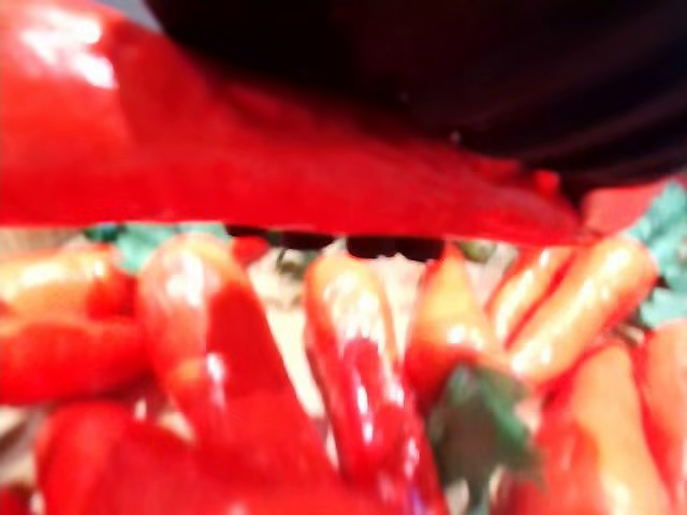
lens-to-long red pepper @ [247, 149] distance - 1.6 inches
